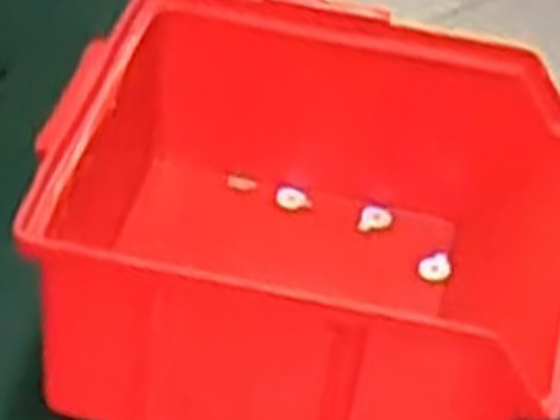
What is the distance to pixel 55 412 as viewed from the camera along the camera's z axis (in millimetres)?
371

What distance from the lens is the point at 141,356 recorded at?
1.147 feet

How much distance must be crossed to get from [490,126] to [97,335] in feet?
0.457

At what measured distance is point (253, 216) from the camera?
0.448m

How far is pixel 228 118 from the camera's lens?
17.19 inches

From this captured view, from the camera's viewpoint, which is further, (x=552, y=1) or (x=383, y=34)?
(x=552, y=1)

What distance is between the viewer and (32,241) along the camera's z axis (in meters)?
0.330

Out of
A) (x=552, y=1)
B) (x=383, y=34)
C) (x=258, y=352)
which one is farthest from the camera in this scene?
(x=552, y=1)

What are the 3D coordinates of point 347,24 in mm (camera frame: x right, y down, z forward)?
(19, -52, 411)

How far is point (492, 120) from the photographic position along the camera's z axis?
0.421 metres

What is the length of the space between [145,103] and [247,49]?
34 mm

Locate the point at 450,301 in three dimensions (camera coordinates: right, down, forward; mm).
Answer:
(50, 27, 431)

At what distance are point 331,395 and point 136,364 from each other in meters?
0.048

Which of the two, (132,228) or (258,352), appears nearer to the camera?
(258,352)

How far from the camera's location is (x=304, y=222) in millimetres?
443

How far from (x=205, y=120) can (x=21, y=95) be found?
7.1 cm

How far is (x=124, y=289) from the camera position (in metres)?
0.334

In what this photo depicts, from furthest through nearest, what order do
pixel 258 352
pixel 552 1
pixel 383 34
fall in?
pixel 552 1, pixel 383 34, pixel 258 352

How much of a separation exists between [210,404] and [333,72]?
0.114m

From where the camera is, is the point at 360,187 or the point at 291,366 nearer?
the point at 291,366

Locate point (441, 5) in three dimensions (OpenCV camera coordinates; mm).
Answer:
(61, -78, 554)

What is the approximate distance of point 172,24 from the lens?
419 mm

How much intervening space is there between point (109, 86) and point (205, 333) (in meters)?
0.080
